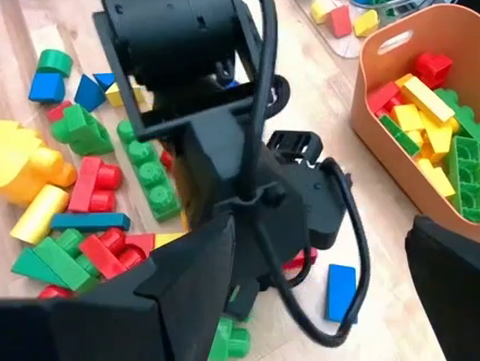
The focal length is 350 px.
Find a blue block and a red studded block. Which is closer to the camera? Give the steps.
Blue block: at (47, 89), depth ~ 42.9 cm
Red studded block: at (94, 199), depth ~ 37.5 cm
Compare the depths: 37.5 < 42.9
Closer to the camera: red studded block
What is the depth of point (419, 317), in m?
0.38
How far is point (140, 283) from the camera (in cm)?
6.2
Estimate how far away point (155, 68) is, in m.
0.18
